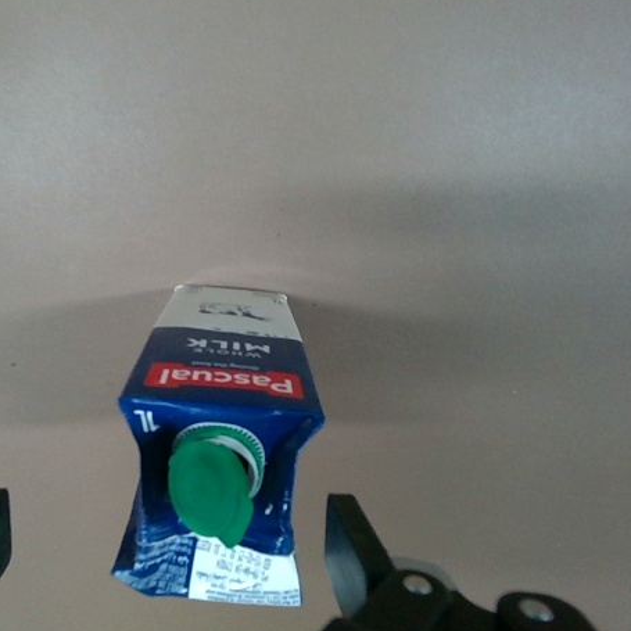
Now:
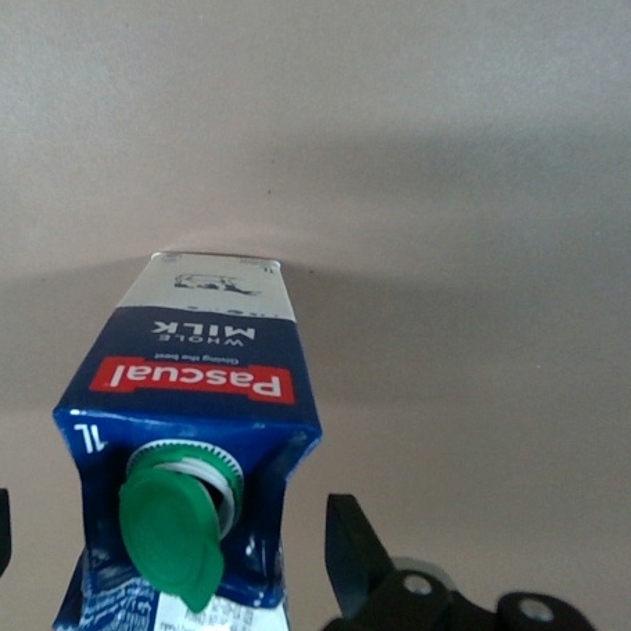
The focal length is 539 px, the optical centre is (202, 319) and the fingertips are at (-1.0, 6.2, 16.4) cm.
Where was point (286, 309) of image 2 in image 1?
[294, 332]
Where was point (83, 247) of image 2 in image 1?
[116, 279]
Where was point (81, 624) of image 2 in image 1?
[135, 568]
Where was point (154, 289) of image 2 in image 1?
[183, 313]
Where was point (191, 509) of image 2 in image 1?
[227, 471]
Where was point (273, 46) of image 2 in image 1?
[283, 114]
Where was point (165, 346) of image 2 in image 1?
[199, 356]
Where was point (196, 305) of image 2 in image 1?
[220, 327]
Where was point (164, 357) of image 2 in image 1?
[199, 363]
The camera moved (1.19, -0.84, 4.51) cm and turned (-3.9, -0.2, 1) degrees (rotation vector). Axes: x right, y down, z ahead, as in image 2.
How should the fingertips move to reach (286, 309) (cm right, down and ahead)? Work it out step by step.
Match in image 1: (294, 332)
Lens distortion: small, but there's too little parallax to triangulate reliably
Estimated depth ≈ 22.2 cm
Right of the camera = (x − centre x) × depth / focal length = (286 − 202) × 22.2 / 539 = 3.5 cm
Down from the camera = (y − centre y) × depth / focal length = (309 − 319) × 22.2 / 539 = -0.4 cm
Offset = (right, down, depth) − fingertips = (3.5, -0.4, 22.2) − (-1.0, 6.2, 16.4) = (4.5, -6.6, 5.8) cm
Between the fingers? no
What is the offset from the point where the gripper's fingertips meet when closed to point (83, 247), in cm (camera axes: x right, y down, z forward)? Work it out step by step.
Match in image 1: (116, 279)
Lens distortion: small
With the camera's turn undone = (116, 279) rotated by (3.9, 0.2, -1) degrees = (116, 243)
Parallax in x = 116 − 83 = 33 px
Pixels from centre = 116 − 202 = -86 px
Depth = (focal length × move right − pixels from centre × move ahead) / parallax = (539 × 1.19 − (-86) × 4.51) / 33 = (641.41 − (-387.86)) / 33 = 1029.27 / 33 = 31.2 cm
Right of the camera = (x − centre x) × depth / focal length = (83 − 202) × 31.2 / 539 = -6.9 cm
Down from the camera = (y − centre y) × depth / focal length = (247 − 319) × 31.2 / 539 = -4.2 cm
Offset = (right, down, depth) − fingertips = (-6.9, -4.2, 31.2) − (-1.0, 6.2, 16.4) = (-5.9, -10.4, 14.8) cm
Between the fingers? no
